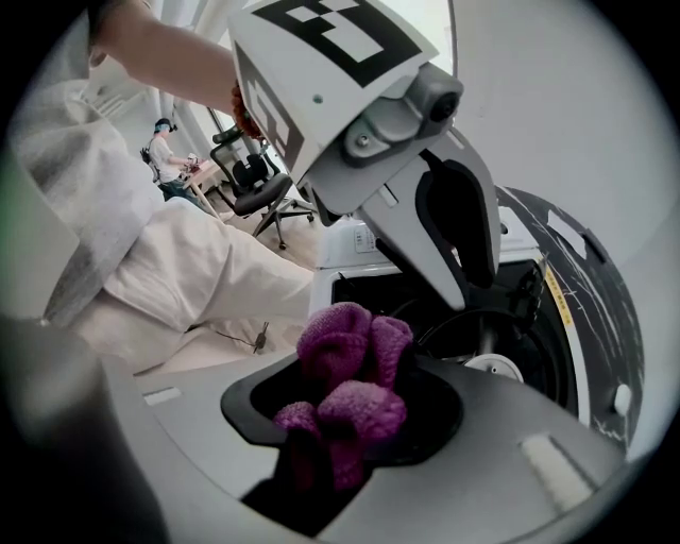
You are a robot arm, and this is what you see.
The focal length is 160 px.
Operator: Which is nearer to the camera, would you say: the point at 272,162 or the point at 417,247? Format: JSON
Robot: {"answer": "point at 417,247"}
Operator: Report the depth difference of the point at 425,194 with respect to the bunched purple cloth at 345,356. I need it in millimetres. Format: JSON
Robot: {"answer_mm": 39}
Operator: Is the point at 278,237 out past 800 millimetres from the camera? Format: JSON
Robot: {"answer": true}
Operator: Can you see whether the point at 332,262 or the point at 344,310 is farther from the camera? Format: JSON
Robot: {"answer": "point at 332,262"}
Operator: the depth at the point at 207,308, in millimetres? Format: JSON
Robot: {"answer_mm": 222}
